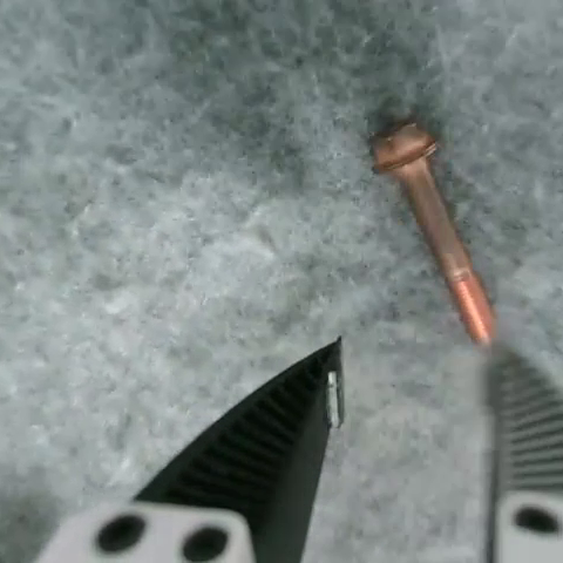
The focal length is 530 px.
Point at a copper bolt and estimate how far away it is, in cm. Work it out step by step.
Location: (435, 223)
Opposite edges: (389, 129), (490, 305)
Apparent span = sqrt((490 - 389)^2 + (305 - 129)^2) = 203 px
True span: about 6.4 cm
Distance = focal length * true span / apparent span = 530 * 6.4 / 203 = 16.7 cm
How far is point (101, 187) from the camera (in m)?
0.150
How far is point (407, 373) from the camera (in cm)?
17.4
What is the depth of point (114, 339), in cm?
16.1
